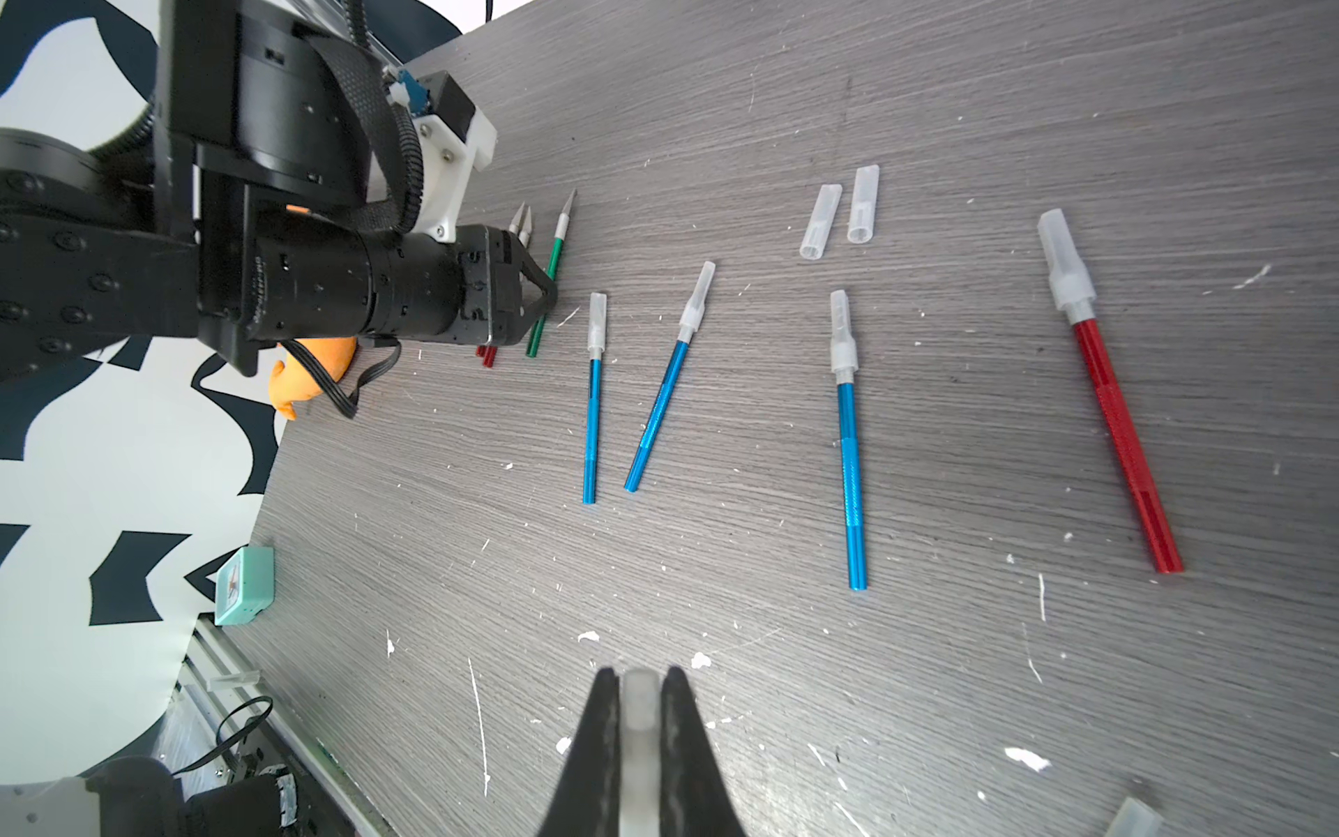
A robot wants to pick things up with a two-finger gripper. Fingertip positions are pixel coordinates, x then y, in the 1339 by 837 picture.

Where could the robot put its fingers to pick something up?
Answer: [[1051, 383], [1144, 363]]

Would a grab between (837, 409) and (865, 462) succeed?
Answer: No

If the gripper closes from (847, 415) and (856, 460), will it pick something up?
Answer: No

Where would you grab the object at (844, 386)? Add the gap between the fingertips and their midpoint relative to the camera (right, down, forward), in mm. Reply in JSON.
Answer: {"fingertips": [[821, 437], [883, 432]], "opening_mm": 30, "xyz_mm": [104, 6, 238]}

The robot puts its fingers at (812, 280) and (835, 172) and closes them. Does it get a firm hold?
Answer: Yes

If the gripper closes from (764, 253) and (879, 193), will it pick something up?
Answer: No

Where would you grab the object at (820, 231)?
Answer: [[789, 292], [856, 158]]

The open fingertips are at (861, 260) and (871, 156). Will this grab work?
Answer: Yes

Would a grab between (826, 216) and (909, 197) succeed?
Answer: No

